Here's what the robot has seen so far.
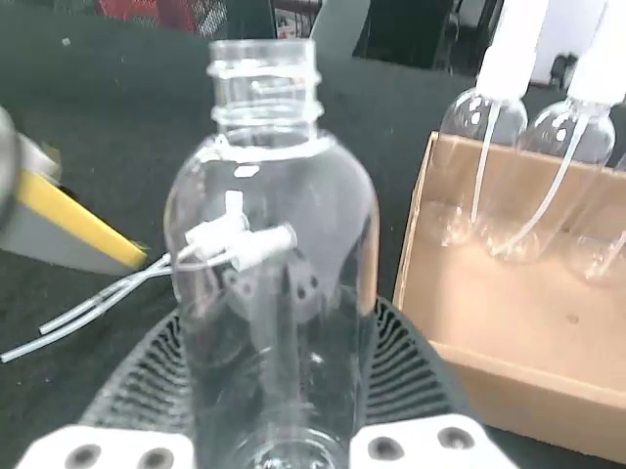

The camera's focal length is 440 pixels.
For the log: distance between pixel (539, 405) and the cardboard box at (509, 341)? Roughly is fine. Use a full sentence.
Pixel (539, 405) and the cardboard box at (509, 341) are 5 cm apart.
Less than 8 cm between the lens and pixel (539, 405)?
no
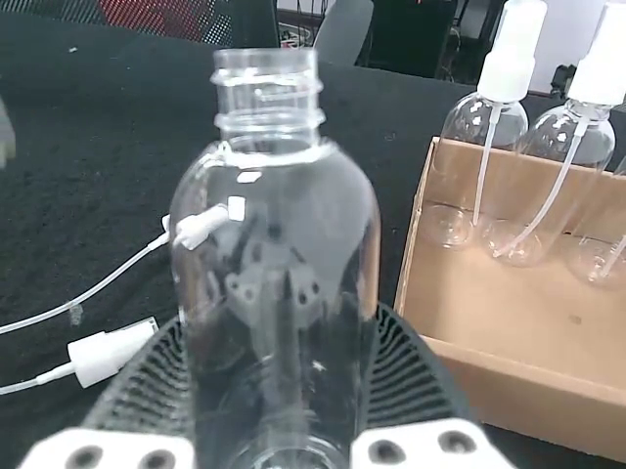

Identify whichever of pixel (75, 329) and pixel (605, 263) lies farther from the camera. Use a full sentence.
Of pixel (75, 329) and pixel (605, 263), the one sitting further away is pixel (605, 263).
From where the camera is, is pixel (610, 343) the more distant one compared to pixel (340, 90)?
no
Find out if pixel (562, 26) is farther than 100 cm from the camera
yes
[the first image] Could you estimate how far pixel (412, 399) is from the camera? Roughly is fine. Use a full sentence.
The distance between the lens and pixel (412, 399) is 11 cm.
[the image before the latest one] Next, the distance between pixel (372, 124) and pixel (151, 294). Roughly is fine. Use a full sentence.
Measured point to point, pixel (372, 124) and pixel (151, 294) are 20 cm apart.
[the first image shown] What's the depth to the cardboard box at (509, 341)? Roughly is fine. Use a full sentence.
The cardboard box at (509, 341) has a depth from the camera of 24 cm.
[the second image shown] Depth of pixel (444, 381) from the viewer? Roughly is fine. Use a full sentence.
The distance from the camera to pixel (444, 381) comes out to 12 cm.
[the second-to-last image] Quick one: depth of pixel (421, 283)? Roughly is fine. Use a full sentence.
Pixel (421, 283) lies at roughly 26 cm from the camera.
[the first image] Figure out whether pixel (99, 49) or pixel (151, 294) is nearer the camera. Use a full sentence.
Of pixel (151, 294) and pixel (99, 49), the lower depth value goes to pixel (151, 294).
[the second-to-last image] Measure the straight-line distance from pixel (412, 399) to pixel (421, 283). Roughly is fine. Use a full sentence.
As the crow flies, pixel (412, 399) to pixel (421, 283) is 16 cm.
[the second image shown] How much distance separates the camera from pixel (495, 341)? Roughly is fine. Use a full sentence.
The camera is separated from pixel (495, 341) by 24 cm.
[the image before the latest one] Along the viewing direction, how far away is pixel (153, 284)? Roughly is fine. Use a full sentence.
The estimated depth of pixel (153, 284) from the camera is 25 cm.
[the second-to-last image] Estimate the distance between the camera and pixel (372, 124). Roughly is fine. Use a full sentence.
The depth of pixel (372, 124) is 34 cm.
